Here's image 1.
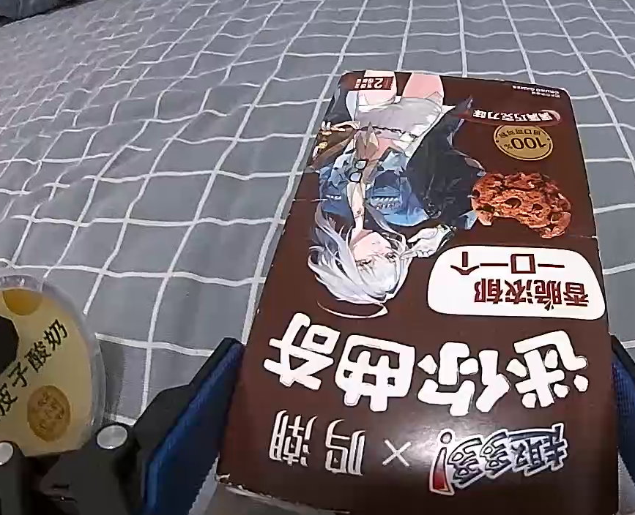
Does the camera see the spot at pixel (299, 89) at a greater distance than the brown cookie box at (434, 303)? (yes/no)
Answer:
Yes
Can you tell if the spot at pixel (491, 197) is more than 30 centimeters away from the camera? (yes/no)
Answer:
No
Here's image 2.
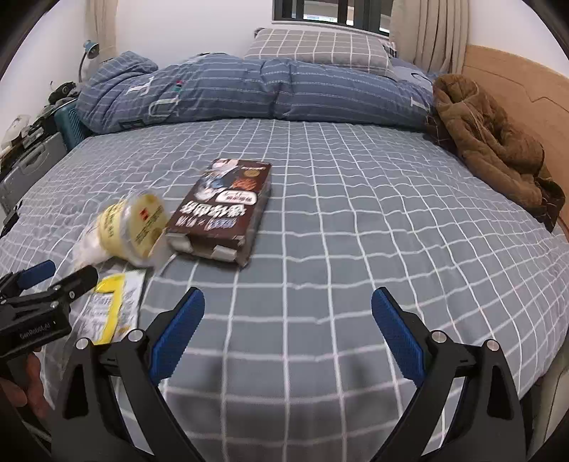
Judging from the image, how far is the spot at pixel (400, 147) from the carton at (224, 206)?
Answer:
Roughly 57.1 centimeters
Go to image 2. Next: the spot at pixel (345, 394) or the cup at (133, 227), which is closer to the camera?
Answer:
The spot at pixel (345, 394)
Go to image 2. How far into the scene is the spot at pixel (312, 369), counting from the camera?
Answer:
Roughly 15.1 centimeters
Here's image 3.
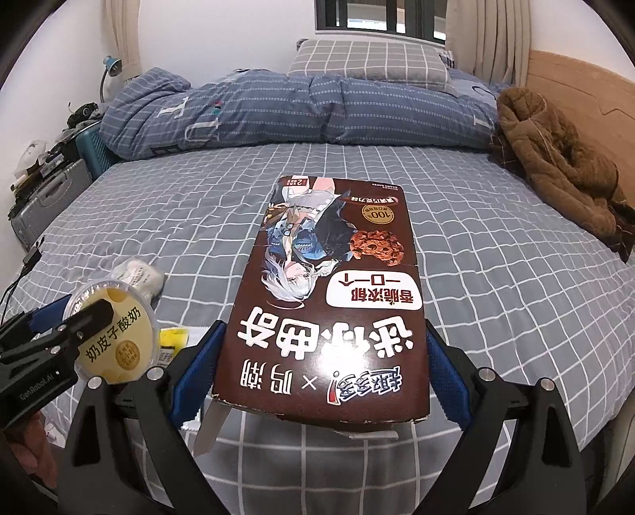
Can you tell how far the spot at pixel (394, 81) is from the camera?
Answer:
Roughly 64.9 centimeters
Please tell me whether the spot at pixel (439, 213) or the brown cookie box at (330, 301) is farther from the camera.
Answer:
The spot at pixel (439, 213)
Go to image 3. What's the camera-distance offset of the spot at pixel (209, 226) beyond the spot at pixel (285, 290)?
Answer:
Roughly 26.0 centimeters
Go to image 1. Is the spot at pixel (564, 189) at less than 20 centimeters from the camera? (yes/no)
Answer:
Yes
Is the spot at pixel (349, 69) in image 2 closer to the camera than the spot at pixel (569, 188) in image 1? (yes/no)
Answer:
No
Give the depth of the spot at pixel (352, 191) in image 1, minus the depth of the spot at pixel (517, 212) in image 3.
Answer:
-26.9 centimeters
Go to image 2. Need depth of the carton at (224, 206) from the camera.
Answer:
Roughly 22.4 centimeters
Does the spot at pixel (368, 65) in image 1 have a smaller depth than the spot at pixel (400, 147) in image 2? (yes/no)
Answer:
Yes
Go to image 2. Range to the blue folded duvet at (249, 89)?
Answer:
Roughly 58.8 centimeters
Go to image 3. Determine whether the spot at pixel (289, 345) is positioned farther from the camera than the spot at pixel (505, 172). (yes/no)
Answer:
No
